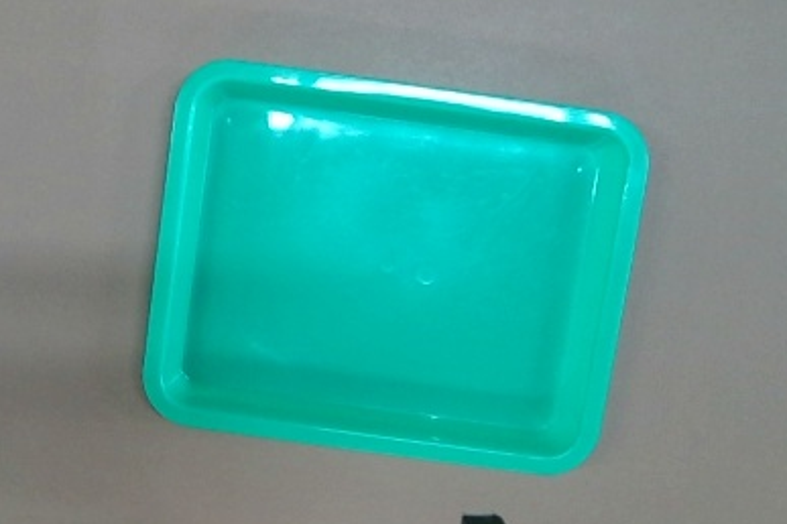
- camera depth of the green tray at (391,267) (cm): 58
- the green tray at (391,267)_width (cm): 33
